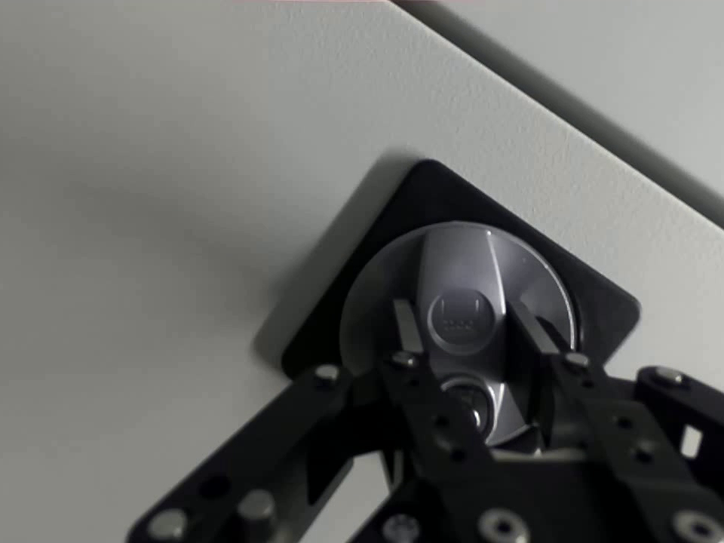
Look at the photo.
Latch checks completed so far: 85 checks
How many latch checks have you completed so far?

I have completed 85 checks so far.

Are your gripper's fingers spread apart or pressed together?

Spread apart

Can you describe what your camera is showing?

My black gripper is reaching around a grey handle set in a round recess on a black plate, mounted on a pale, flat surface.

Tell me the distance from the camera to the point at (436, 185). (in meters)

0.161 m

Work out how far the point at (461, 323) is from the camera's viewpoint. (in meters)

0.161 m

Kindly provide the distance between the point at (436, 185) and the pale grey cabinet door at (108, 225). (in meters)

0.110 m

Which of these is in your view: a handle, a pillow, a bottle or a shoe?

Handle

